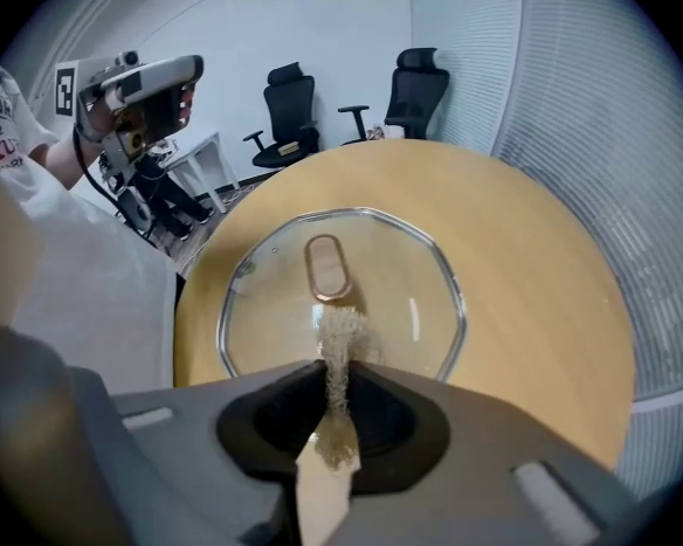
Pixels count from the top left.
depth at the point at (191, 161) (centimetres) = 112.9
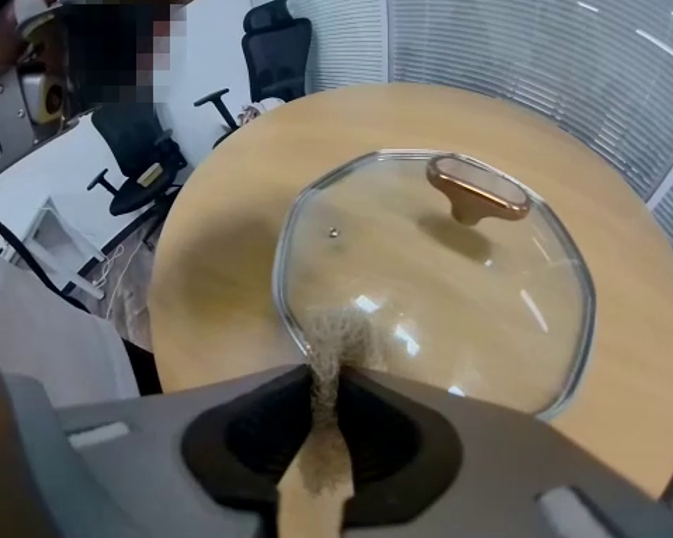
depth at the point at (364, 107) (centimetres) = 40.6
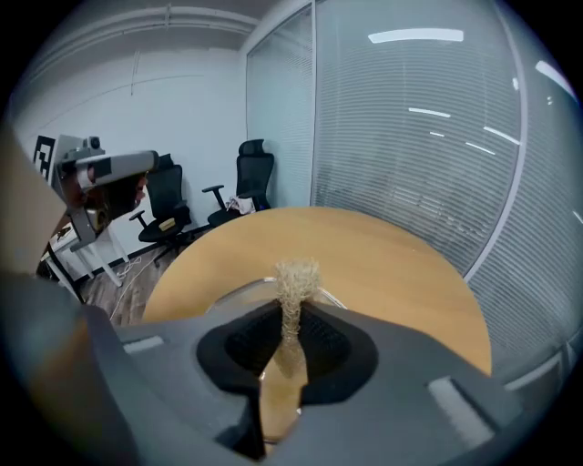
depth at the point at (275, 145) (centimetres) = 119.0
